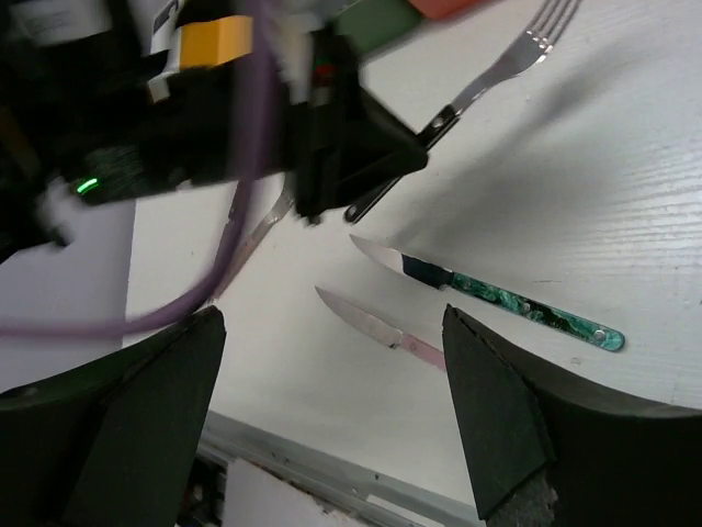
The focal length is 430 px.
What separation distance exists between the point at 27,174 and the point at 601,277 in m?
0.298

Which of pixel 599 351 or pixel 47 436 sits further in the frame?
pixel 599 351

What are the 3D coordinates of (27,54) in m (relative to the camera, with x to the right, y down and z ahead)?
(-0.112, -0.075, 0.147)

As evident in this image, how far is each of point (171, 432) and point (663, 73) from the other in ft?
1.002

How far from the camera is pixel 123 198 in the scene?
201 mm

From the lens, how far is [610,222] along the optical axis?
25.5 cm

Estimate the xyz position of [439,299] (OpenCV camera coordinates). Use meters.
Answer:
(0.068, 0.022, 0.331)

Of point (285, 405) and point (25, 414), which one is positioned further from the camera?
point (285, 405)

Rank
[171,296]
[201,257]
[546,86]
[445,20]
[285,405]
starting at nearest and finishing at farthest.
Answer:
[546,86], [445,20], [285,405], [201,257], [171,296]

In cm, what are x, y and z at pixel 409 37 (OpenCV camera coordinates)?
(5.2, -20.7, 38.1)

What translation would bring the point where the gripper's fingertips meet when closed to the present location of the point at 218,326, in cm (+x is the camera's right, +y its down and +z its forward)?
(-3.8, 0.2, -0.7)

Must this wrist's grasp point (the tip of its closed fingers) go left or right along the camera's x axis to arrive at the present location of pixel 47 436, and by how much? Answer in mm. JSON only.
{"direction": "left", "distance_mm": 38}

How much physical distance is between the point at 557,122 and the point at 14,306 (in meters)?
0.832

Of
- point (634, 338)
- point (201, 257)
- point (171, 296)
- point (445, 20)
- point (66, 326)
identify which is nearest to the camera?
point (634, 338)

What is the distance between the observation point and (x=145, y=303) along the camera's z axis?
73.2cm

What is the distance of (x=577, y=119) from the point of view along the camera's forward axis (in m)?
0.275

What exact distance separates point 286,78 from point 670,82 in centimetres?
21.9

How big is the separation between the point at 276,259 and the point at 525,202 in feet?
0.918

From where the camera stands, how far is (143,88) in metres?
0.185

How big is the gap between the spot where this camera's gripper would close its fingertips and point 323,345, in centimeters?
27.3

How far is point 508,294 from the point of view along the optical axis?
290 mm

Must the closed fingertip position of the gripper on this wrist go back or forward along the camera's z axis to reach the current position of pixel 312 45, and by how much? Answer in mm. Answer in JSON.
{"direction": "forward", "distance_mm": 30}

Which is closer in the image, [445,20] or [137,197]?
[137,197]

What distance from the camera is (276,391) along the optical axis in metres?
0.457

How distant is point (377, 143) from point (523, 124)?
0.400ft

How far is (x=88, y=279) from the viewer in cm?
78.5

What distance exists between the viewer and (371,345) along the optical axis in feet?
1.227
